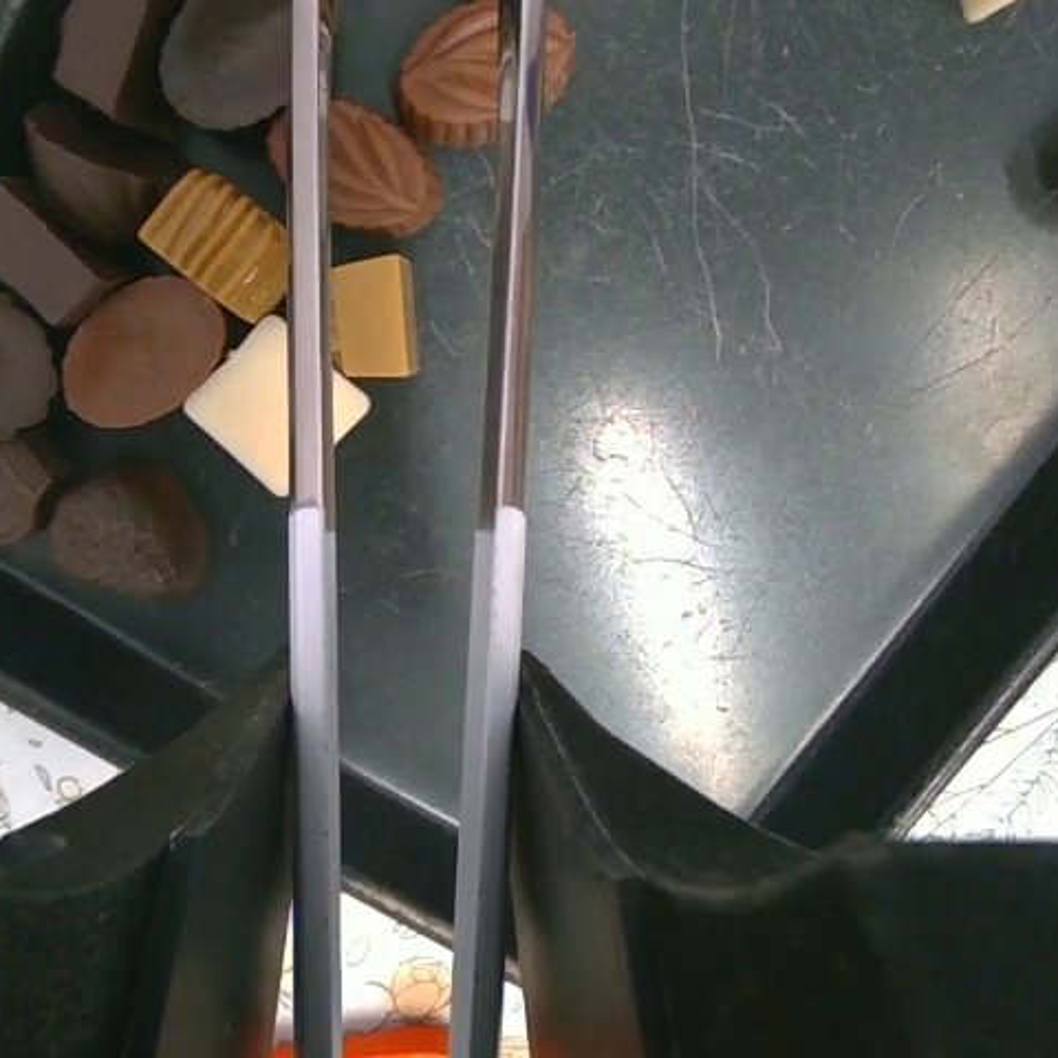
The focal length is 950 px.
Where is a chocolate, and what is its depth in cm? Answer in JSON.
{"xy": [144, 349], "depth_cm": 18.6}
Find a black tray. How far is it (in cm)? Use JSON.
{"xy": [805, 331], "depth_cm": 20.2}
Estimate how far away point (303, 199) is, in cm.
12.1
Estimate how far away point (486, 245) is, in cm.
20.0
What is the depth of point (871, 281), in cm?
20.0
